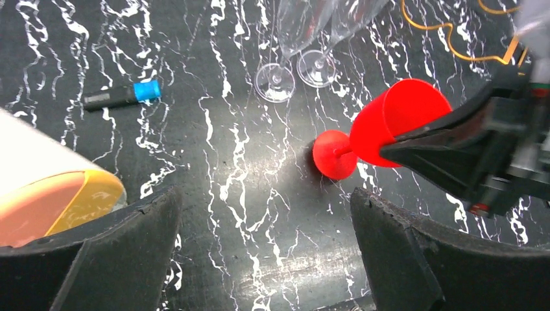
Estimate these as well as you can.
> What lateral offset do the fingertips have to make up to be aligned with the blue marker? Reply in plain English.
Best guess: 20.3 centimeters left.
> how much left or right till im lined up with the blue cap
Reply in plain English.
Just about 17.2 centimeters left.
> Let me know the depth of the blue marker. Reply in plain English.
Roughly 39.5 centimeters.
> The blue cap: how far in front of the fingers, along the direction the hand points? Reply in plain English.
Close to 25.0 centimeters.
